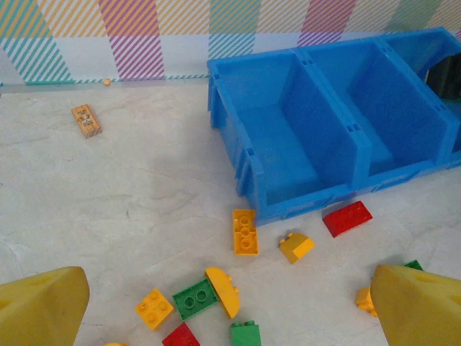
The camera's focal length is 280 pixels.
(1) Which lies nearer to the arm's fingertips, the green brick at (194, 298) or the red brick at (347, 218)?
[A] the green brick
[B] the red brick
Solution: A
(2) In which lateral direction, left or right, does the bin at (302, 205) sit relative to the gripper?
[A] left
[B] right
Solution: B
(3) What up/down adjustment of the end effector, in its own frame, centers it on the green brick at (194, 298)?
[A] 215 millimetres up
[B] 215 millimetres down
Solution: B
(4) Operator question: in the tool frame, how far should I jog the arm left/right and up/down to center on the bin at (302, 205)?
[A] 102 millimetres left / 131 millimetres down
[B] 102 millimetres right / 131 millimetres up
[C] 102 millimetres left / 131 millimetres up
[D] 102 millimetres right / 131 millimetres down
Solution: D
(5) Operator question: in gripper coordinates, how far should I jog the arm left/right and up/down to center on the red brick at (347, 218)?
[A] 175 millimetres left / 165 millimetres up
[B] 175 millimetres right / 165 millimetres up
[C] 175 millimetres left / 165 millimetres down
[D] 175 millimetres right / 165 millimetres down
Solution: D
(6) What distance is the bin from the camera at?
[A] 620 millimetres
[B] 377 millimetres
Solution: B
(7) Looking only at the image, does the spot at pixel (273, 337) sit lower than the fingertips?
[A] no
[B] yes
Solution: B
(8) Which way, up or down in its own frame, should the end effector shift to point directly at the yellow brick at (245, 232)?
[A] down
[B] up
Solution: A
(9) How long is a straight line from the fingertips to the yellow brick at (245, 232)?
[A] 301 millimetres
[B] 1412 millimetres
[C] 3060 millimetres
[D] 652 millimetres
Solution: A
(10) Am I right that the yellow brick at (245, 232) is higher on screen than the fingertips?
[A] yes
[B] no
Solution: A
